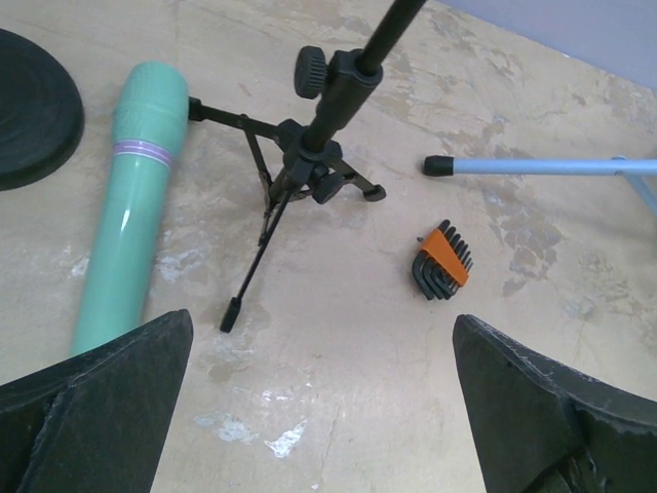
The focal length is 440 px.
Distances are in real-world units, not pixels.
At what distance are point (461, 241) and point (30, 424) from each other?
0.364 m

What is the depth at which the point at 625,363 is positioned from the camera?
43.5 cm

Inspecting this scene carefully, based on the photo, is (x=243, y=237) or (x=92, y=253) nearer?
(x=92, y=253)

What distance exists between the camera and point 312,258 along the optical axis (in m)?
0.337

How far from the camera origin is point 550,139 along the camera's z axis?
50.0cm

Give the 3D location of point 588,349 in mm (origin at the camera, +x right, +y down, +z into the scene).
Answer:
(254, 101, 420)

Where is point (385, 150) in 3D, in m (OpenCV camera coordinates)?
(0.052, -0.086, 0.398)

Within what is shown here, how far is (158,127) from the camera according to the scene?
280 millimetres

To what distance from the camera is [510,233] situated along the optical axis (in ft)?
1.402

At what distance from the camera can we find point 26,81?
27.8 centimetres

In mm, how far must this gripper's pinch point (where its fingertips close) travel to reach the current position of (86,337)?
160

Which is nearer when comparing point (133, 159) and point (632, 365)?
point (133, 159)

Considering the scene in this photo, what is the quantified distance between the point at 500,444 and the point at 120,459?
0.088 meters

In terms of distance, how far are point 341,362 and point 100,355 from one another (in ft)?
0.772

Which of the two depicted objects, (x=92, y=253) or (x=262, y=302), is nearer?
(x=92, y=253)

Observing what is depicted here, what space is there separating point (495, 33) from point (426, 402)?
43.6 centimetres

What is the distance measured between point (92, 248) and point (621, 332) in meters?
0.487

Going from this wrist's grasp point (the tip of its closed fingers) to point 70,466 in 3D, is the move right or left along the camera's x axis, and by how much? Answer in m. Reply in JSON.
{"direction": "left", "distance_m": 0.046}

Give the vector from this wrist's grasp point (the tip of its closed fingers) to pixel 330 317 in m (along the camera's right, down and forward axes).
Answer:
(0.004, 0.028, 0.180)

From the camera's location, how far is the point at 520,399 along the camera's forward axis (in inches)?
3.61

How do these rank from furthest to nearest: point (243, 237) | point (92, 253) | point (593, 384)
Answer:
1. point (243, 237)
2. point (92, 253)
3. point (593, 384)

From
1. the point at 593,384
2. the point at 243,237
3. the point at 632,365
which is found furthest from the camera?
the point at 632,365

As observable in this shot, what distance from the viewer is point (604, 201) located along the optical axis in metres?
0.503

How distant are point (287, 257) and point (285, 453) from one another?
13.4 centimetres

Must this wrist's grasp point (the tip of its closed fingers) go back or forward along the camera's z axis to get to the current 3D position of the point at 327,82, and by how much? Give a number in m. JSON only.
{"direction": "forward", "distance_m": 0.049}

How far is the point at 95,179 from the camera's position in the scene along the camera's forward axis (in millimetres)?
295

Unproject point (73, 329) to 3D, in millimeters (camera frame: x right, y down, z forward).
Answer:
(-150, 49, 263)
